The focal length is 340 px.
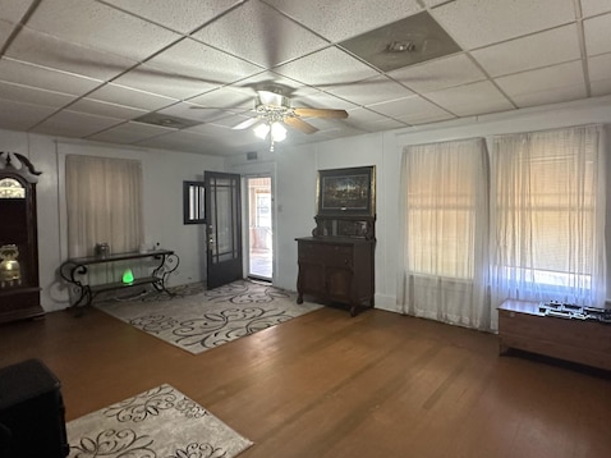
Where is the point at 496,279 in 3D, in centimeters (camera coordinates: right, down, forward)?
(216, 56, 358)

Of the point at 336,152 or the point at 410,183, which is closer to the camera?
the point at 410,183

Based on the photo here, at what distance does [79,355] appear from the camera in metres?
3.74

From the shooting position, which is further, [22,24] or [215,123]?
[215,123]

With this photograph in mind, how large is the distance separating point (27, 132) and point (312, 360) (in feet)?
15.9

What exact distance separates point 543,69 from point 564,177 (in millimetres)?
1288

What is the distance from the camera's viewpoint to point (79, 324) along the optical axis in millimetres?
4723

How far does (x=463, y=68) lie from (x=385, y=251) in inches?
110

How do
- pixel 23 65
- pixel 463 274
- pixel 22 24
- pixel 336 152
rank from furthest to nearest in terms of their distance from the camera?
pixel 336 152 → pixel 463 274 → pixel 23 65 → pixel 22 24

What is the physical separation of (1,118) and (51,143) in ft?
3.21

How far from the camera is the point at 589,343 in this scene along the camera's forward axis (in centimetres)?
264

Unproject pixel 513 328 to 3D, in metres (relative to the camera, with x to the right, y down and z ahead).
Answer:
(2.01, 0.95, 3.07)

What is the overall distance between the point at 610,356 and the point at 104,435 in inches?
151

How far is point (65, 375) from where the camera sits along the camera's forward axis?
331 centimetres

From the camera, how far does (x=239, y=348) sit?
3.64 m

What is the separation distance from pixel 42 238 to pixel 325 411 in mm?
4751

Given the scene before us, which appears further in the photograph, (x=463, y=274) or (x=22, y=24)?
(x=463, y=274)

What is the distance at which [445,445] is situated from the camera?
207cm

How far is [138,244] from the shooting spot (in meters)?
6.06

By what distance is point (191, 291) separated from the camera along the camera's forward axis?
20.2ft

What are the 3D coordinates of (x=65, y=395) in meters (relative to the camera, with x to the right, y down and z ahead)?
(-1.83, 1.29, 2.96)

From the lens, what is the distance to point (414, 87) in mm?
2795

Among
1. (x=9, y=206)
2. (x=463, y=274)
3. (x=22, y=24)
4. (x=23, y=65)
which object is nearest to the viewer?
(x=9, y=206)
